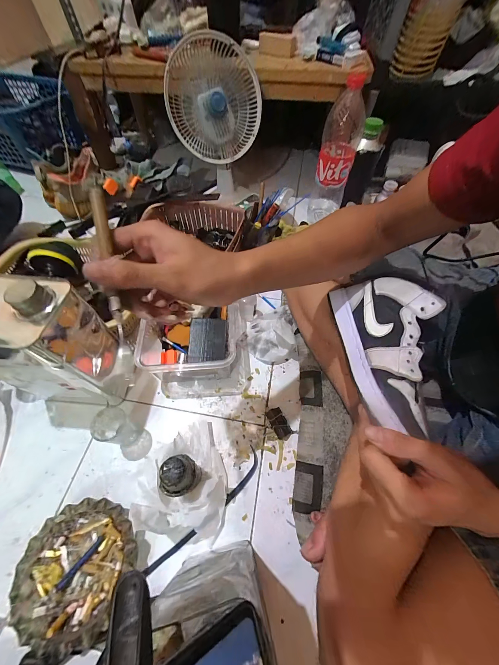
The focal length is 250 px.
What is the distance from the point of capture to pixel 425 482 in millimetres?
208

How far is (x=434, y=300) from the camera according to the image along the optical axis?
0.314 m

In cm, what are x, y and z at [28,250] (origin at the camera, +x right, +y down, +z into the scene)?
(-49.3, -18.3, 55.1)

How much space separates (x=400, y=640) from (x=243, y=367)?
385mm

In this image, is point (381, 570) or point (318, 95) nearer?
point (381, 570)

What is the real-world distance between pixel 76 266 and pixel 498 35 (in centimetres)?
112.5

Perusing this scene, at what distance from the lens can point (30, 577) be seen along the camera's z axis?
0.322m

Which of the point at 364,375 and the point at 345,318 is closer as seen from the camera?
the point at 364,375

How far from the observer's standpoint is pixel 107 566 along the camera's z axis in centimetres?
33.1

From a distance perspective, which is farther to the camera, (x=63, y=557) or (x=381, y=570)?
(x=63, y=557)

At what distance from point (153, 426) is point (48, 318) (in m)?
0.248

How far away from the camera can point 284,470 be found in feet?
1.358

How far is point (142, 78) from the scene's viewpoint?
604 millimetres

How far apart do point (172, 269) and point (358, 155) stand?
0.694 m

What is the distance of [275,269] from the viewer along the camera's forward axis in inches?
10.30

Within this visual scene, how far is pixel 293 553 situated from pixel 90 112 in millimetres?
1163

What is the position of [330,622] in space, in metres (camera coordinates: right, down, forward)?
(0.071, 0.254, 0.215)

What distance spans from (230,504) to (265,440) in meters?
0.109

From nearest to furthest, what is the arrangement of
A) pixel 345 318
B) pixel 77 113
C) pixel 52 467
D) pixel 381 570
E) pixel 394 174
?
1. pixel 381 570
2. pixel 345 318
3. pixel 52 467
4. pixel 77 113
5. pixel 394 174

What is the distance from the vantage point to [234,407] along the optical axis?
47.0cm

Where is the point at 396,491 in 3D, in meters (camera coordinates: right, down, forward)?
(0.121, 0.131, 0.204)

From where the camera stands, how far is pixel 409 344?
0.985ft

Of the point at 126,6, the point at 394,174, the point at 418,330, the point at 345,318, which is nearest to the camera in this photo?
the point at 418,330
